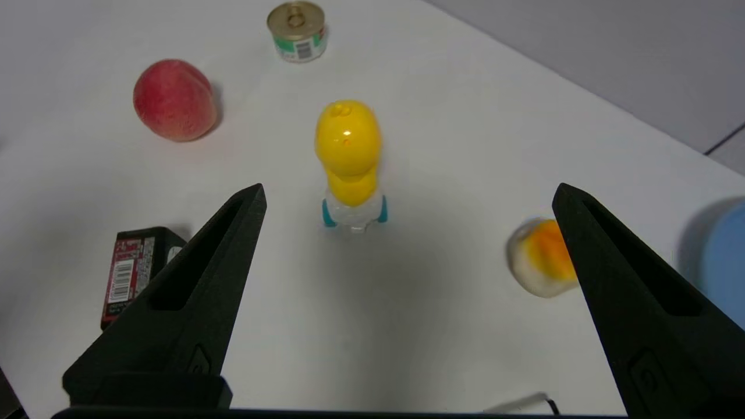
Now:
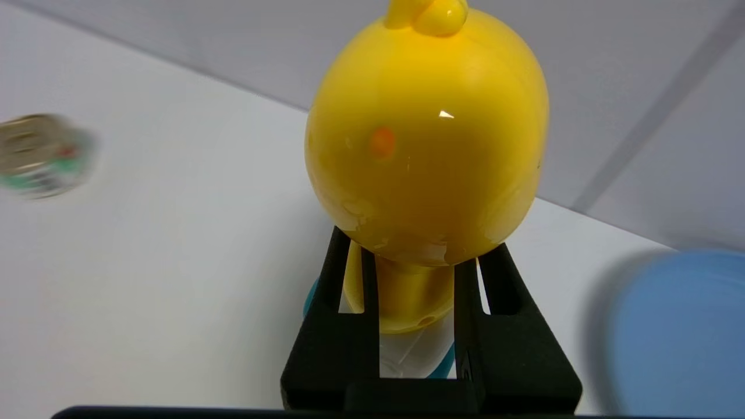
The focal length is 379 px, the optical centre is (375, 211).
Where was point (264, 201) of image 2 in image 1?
[449, 97]
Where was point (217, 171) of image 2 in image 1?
[415, 68]
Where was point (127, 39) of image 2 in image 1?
out of view
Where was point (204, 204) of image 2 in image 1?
[405, 89]
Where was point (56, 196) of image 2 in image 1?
[303, 63]
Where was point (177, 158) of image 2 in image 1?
[385, 52]
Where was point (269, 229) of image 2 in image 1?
[452, 117]
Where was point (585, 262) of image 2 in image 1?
[704, 198]
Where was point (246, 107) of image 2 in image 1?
[438, 23]
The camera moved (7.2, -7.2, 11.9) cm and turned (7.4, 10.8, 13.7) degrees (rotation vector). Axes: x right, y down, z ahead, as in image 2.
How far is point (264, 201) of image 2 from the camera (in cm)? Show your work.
In image 1: (449, 97)
Lens distortion: small
Without the rotation = (449, 97) rotated by (-7.4, -10.8, -13.7) degrees = (354, 144)
Shift in x = 354 - 264 = 90 px
Pixels from centre = 354 - 375 = -21 px
Depth = (focal length * move right - pixels from centre * move ahead) / shift = (379 * 7.2 - (-21) * 11.9) / 90 = (2728.8 - (-249.9)) / 90 = 2978.7 / 90 = 33.1 cm
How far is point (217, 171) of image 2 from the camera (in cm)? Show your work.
In image 1: (415, 68)
Lens distortion: small
Without the rotation = (415, 68) rotated by (-7.4, -10.8, -13.7) degrees = (316, 124)
Shift in x = 316 - 217 = 99 px
Pixels from centre = 316 - 375 = -59 px
Depth = (focal length * move right - pixels from centre * move ahead) / shift = (379 * 7.2 - (-59) * 11.9) / 99 = (2728.8 - (-702.1)) / 99 = 3430.9 / 99 = 34.7 cm
